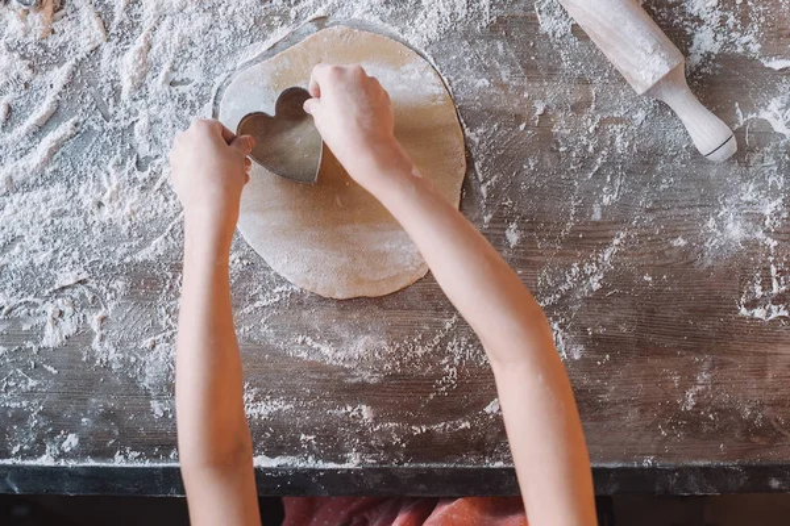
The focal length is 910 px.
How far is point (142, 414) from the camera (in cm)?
71.5
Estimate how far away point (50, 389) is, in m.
0.716
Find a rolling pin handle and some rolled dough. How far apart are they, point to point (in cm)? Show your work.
Rolling pin handle: at (695, 117), depth ≈ 66.7 cm
Rolled dough: at (336, 205), depth ≈ 69.3 cm
Gap across the image ≈ 27.4 cm
Depth gap = 69.3 - 66.7 = 2.6 cm
Total distance = sqrt(gap across the image^2 + depth gap^2) = sqrt(27.4^2 + 2.6^2) = 27.5 cm
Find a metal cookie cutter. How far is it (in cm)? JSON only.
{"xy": [286, 138], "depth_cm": 68.1}
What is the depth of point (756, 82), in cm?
69.1
